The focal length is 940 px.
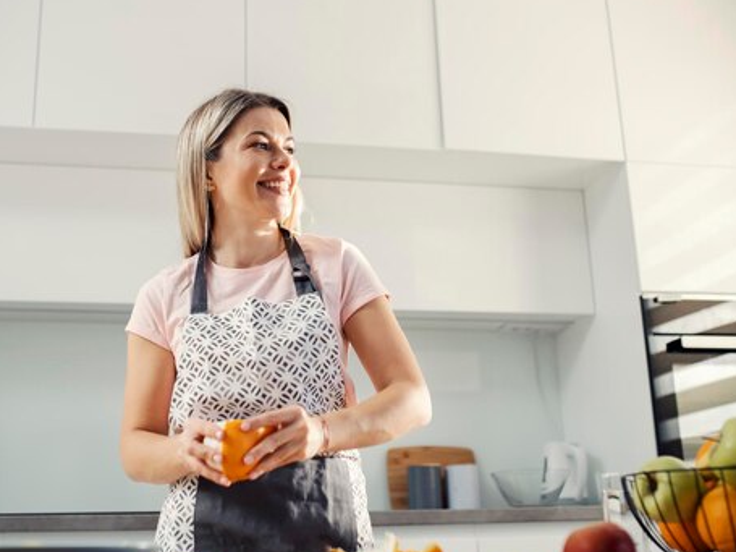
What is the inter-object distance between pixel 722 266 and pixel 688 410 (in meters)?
0.48

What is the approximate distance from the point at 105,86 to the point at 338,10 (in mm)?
753

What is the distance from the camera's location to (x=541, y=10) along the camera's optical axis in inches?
121

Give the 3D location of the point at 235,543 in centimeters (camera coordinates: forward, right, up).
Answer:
(136, -19, -39)

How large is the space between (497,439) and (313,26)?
1.45m

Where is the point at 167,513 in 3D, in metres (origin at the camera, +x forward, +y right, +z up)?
(1.44, -0.31, -0.37)

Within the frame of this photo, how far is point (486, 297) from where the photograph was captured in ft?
9.79

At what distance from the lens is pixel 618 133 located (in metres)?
3.01

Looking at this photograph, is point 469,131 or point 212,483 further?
point 469,131

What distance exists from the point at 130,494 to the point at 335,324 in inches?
59.9

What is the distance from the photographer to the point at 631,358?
286 centimetres

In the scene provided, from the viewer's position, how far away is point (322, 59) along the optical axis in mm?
2863

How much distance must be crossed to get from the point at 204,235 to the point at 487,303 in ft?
4.81

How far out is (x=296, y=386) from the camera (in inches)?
58.5

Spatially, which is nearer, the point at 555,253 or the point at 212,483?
the point at 212,483

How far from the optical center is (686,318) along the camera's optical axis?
285cm

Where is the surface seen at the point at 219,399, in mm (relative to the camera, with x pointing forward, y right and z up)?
(1479, -235, -194)

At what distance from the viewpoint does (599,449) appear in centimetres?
298

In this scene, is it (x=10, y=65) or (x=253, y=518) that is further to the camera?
(x=10, y=65)

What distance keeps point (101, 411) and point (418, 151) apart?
1253 millimetres

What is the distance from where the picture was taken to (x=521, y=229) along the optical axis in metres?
3.10
